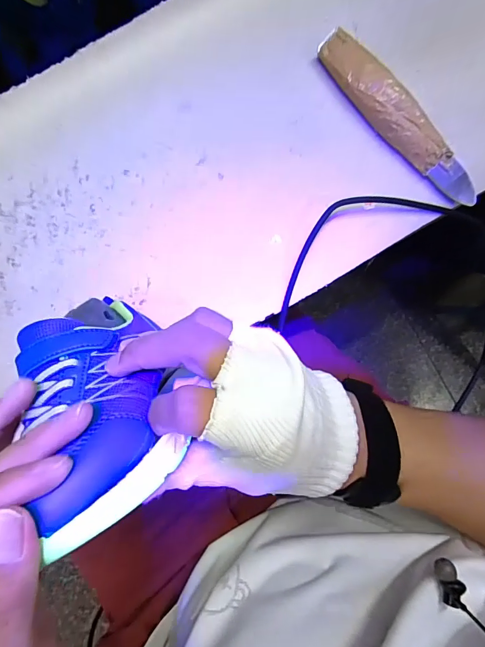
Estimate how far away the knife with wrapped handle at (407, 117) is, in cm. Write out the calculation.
Opposite edges: (325, 39), (475, 202)
True size ≈ 16.9 cm
Apparent size = √((475 − 325)² + (202 − 39)²) = 222 px
Focal length ≈ 390 px
Depth = focal length × true size / apparent size = 390 × 16.9 / 222 = 29.7 cm
